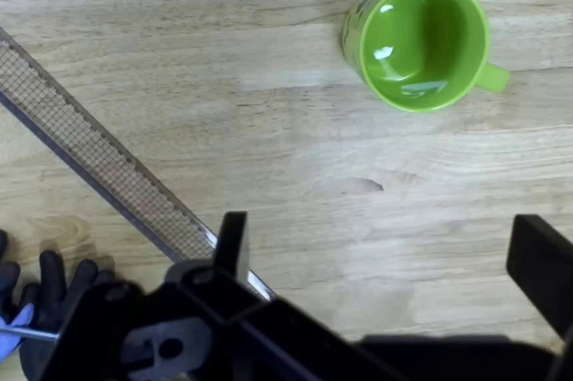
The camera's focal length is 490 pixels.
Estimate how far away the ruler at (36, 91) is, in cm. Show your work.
Actual span ≈ 4.8 cm
Endpoints: (15, 116), (51, 76)
Span in pixels = √((51 − 15)² + (116 − 76)²) = 54 px
Depth = focal length × actual span / span in pixels = 490 × 4.8 / 54 = 43.6 cm
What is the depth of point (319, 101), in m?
0.42
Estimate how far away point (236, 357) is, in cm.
9.7
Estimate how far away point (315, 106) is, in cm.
42.3
